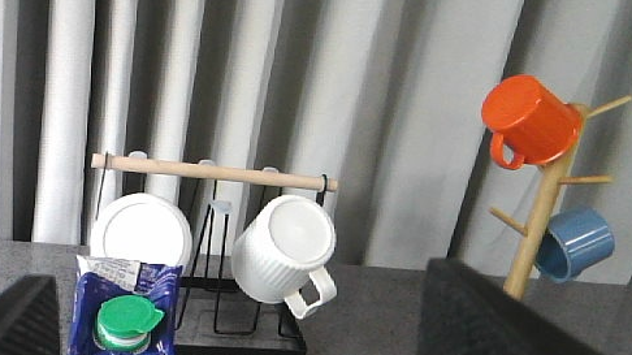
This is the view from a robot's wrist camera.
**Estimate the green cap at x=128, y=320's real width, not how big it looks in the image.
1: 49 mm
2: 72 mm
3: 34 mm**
3

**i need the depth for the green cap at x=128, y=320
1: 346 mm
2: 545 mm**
1

